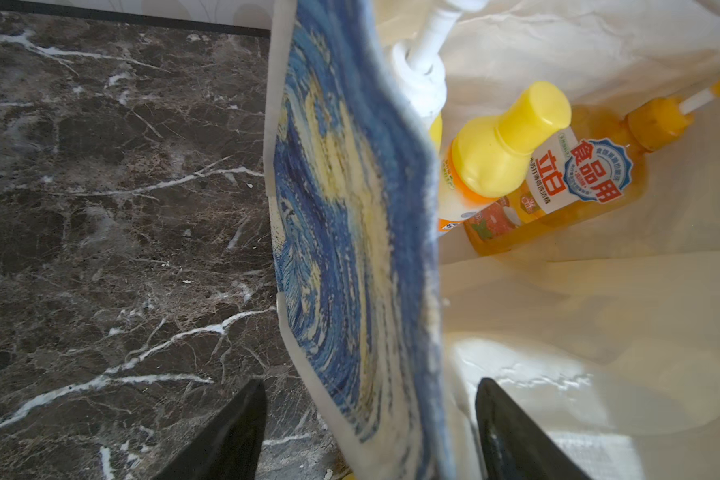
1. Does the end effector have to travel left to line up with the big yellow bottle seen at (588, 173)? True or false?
False.
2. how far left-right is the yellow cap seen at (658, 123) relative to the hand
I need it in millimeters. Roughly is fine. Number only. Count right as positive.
219
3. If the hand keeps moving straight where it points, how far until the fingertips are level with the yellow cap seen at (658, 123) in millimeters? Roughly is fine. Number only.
159
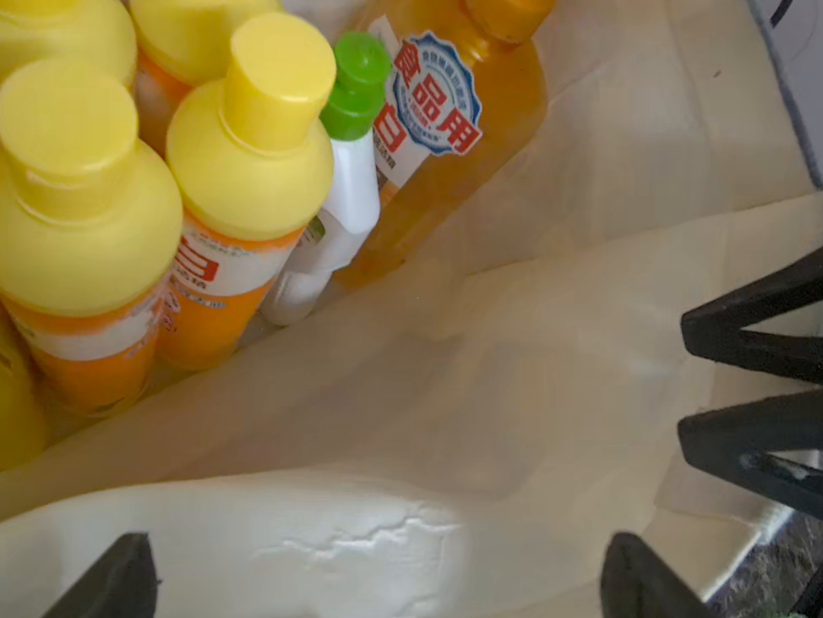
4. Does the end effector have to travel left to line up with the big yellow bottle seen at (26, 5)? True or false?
True.
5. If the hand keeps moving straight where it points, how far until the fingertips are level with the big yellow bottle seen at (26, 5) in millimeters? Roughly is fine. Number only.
93
